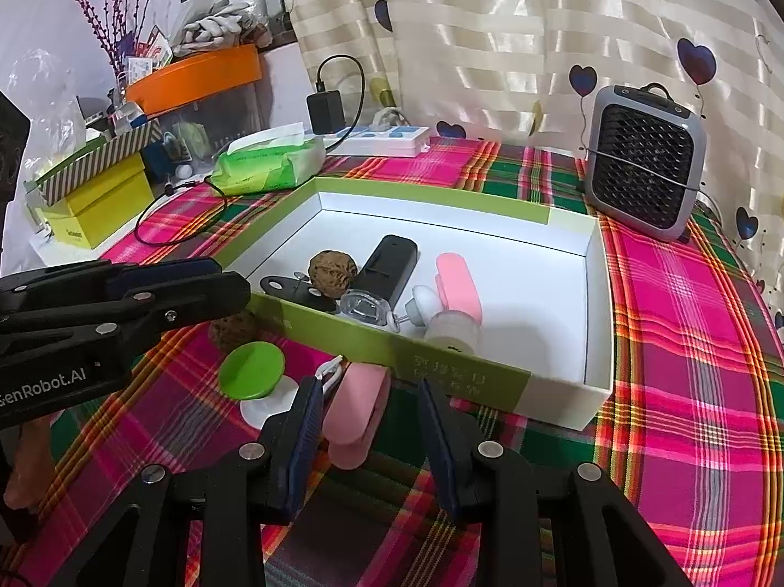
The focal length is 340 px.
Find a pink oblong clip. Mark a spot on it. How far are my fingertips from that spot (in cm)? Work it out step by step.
Where the fingertips would meet: at (370, 394), depth ~ 12.9 cm
Pink oblong clip: at (458, 292), depth ~ 17.6 cm
Ahead = object depth - fingertip depth = 17.6 - 12.9 = 4.7 cm
Right of the fingertips ~ 4.8 cm
Down from the fingertips ~ -4.2 cm
Distance = sqrt(ahead**2 + right**2 + down**2) = sqrt(4.7**2 + 4.8**2 + (-4.2)**2) = 7.9 cm
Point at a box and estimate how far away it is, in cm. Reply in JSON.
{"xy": [537, 259], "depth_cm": 22.0}
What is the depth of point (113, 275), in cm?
13.0
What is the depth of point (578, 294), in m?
0.190
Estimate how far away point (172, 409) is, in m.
0.165
